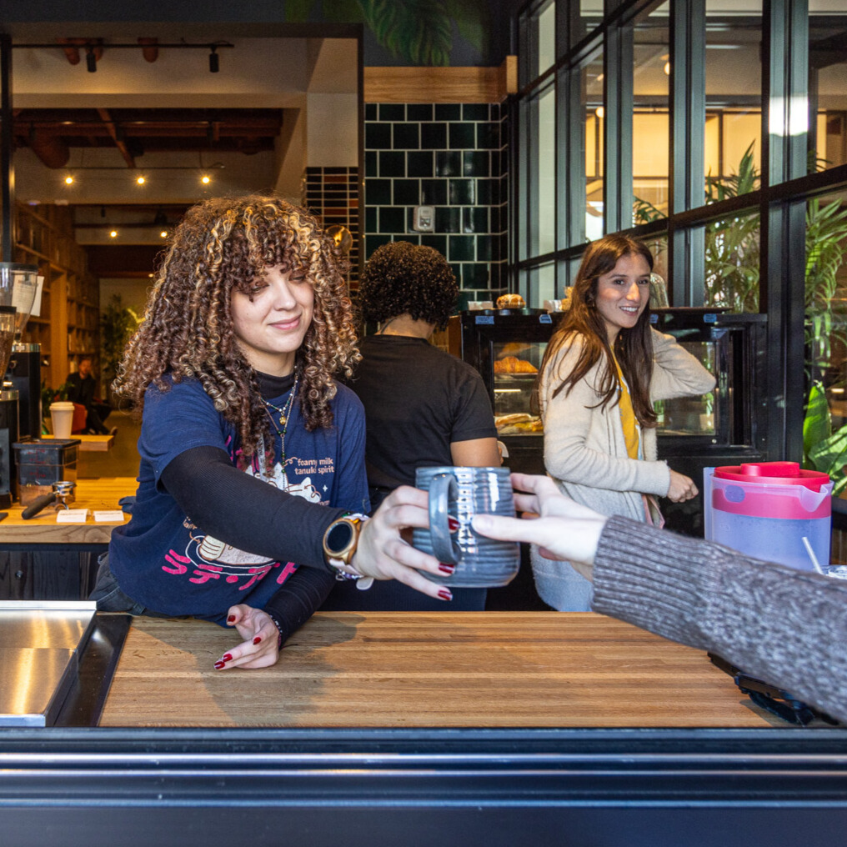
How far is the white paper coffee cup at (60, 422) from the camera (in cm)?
329.0
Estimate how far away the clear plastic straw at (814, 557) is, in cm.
133.0
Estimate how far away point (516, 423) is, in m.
3.246
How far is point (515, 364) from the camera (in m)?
3.271
